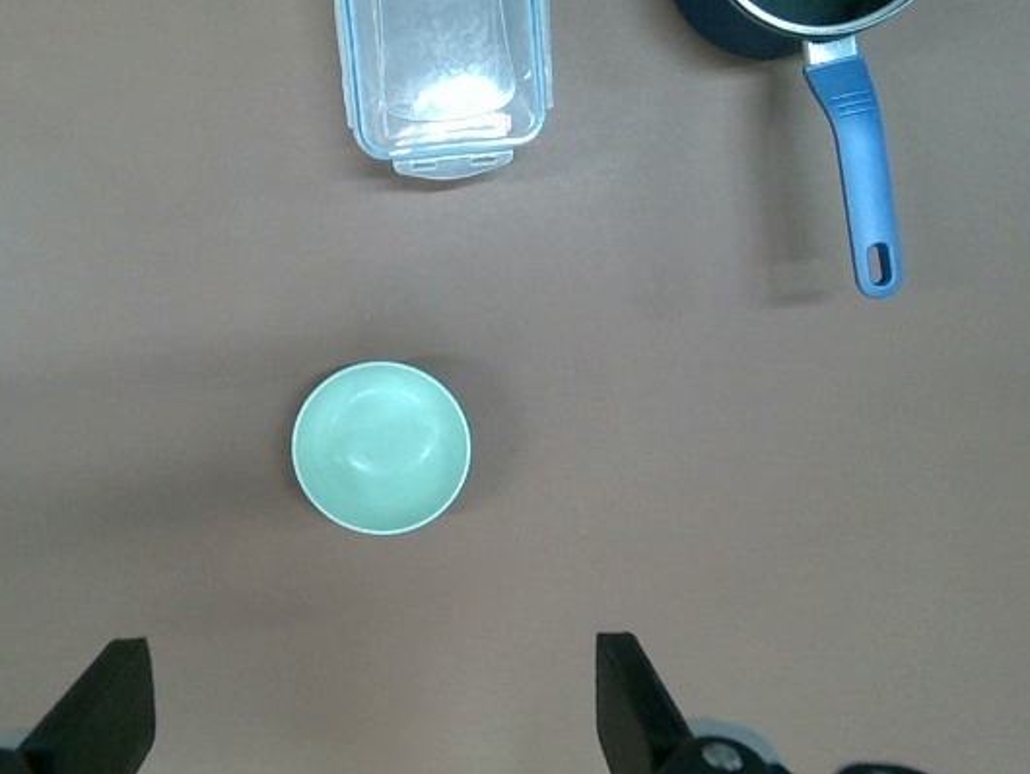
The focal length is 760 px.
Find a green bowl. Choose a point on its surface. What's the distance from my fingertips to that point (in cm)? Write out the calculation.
Where the fingertips would meet: at (375, 648), depth ≈ 16.4 cm
Green bowl: at (381, 448), depth ≈ 61.3 cm
Forward = object depth − fingertip depth = 61.3 − 16.4 = 44.9 cm
Right of the fingertips ≈ -2.4 cm
Down from the fingertips ≈ 0.0 cm
Distance = √(forward² + right² + down²) = √(44.9² + (-2.4)² + 0.0²) = 45.0 cm
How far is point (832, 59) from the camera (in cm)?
48.1
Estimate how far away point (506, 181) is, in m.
0.585
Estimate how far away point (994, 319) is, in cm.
60.0
